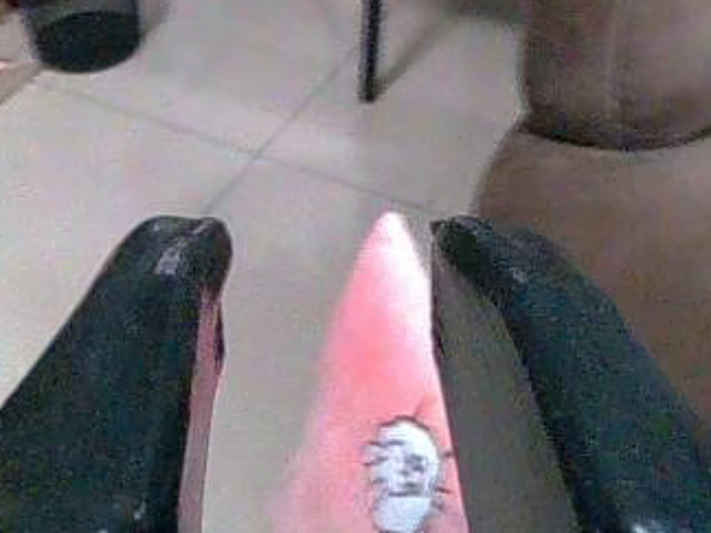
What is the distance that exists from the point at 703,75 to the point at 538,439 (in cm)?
73.2

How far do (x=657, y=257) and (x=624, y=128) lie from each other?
0.448ft

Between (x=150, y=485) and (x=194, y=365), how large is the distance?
1.4cm

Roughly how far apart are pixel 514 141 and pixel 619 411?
2.464 feet

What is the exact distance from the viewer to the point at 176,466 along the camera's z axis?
6.2 cm

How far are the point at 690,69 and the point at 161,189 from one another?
0.735 metres

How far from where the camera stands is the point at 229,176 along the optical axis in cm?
125.1

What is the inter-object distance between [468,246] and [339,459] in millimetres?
596

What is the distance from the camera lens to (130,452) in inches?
2.42

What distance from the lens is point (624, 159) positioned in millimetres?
746

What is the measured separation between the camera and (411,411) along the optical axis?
2.012ft

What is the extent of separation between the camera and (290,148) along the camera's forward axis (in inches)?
51.05

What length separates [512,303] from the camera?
7.8 centimetres

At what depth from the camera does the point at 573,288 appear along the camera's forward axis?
0.081m

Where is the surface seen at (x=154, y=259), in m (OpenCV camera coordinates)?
(-0.019, -0.001, 0.082)

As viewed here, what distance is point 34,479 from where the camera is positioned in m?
0.061

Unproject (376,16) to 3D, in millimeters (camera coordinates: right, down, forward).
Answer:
(31, -363, 1278)

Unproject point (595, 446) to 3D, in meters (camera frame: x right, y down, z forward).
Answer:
(0.016, 0.012, 0.065)
